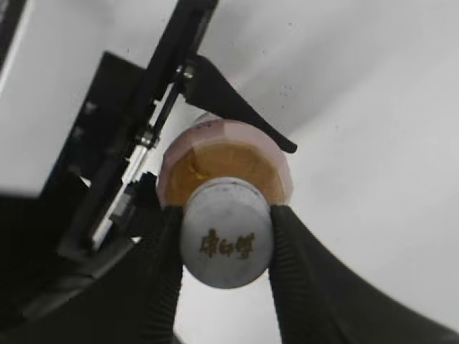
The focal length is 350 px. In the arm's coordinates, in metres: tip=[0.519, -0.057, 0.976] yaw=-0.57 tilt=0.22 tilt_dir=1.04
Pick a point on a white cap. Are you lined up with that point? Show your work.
White cap: pixel (226, 236)
Going straight down, the gripper lands at: (227, 232)
Offset right in the picture: about 0.000 m
Offset up in the picture: about 0.008 m
Picture right, in the arm's axes = (cos(yaw), sin(yaw)) = (cos(-0.57), sin(-0.57)) = (0.842, -0.540)
Picture up, in the arm's axes = (-sin(yaw), cos(yaw)) = (0.540, 0.842)
Move = offset right * picture right + offset up * picture up = 0.000 * (0.842, -0.540) + 0.008 * (0.540, 0.842) = (0.004, 0.007) m
Goal = tip + move = (0.519, -0.057) + (0.004, 0.007) = (0.523, -0.050) m
Length of the move = sqrt(0.004^2 + 0.007^2) = 0.008 m
Lined up (within 0.02 m)? 0.008 < 0.02, so yes
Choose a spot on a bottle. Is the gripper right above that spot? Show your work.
Bottle: pixel (225, 171)
Going straight down, the gripper lands at: (227, 232)
Offset right in the picture: about -0.001 m
Offset up in the picture: about 0.016 m
Picture right, in the arm's axes = (cos(yaw), sin(yaw)) = (cos(-0.57), sin(-0.57)) = (0.842, -0.540)
Picture up, in the arm's axes = (-sin(yaw), cos(yaw)) = (0.540, 0.842)
Move = offset right * picture right + offset up * picture up = -0.001 * (0.842, -0.540) + 0.016 * (0.540, 0.842) = (0.008, 0.014) m
Goal = tip + move = (0.519, -0.057) + (0.008, 0.014) = (0.527, -0.043) m
Length of the move = sqrt(0.008^2 + 0.014^2) = 0.016 m
Lined up (within 0.02 m)? 0.016 < 0.02, so yes
